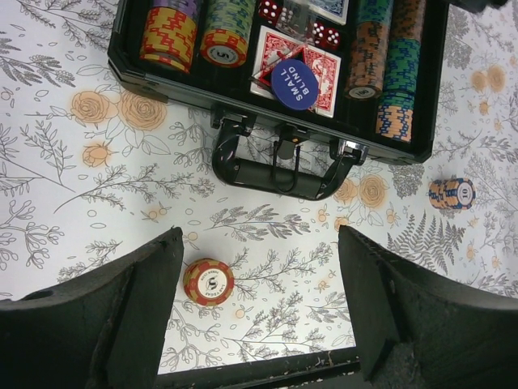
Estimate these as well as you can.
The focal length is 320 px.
the round blue SMALL BLIND button seen at (294, 81) depth along approach from the jaw tips = 181 mm
